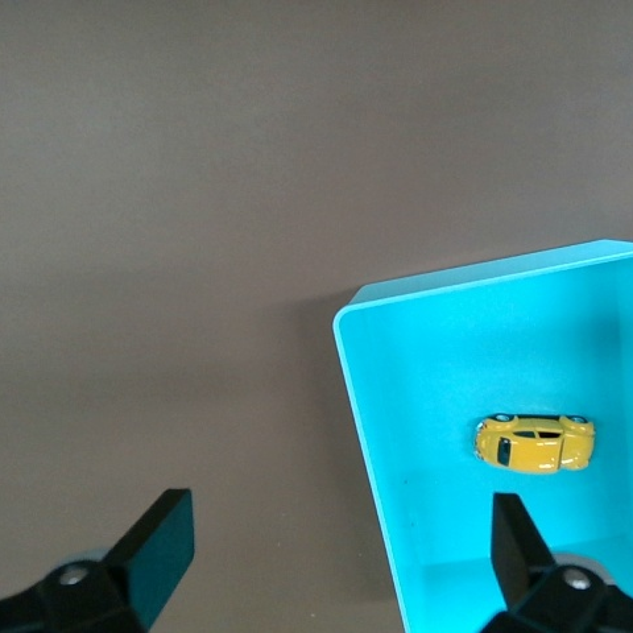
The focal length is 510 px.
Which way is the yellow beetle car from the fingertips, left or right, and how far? Measured sideways from the fingers, the position of the yellow beetle car is 154 millimetres to the right.
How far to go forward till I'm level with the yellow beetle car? The forward distance from the fingertips along the gripper's pointing direction to the yellow beetle car is 270 millimetres.
